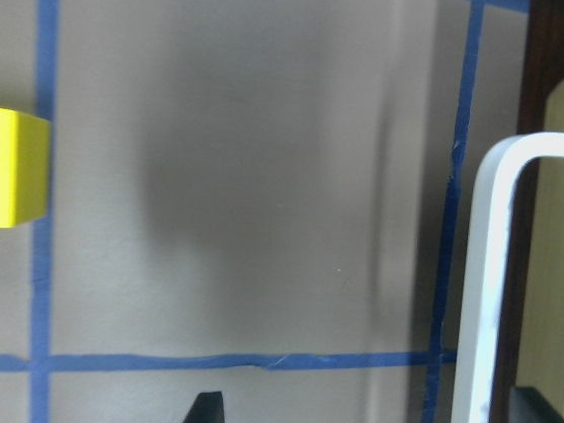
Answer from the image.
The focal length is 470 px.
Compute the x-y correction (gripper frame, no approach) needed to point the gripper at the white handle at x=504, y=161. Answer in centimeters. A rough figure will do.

Shift 6 cm right and 8 cm up.

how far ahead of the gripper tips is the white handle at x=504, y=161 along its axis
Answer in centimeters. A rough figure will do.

The white handle at x=504, y=161 is 3 cm ahead.

